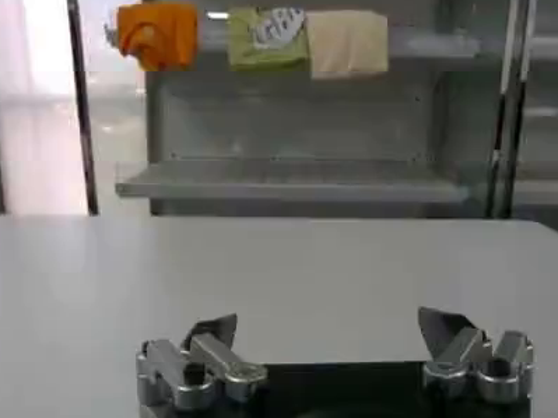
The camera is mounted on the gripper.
<question>Is the cloth at 347,31 small enough across to fit a 90 mm opening? Yes or no?</question>
<answer>No</answer>
<question>If I'm looking through this camera, how far away is the cloth at 347,31, in mm?</question>
<answer>1094 mm</answer>
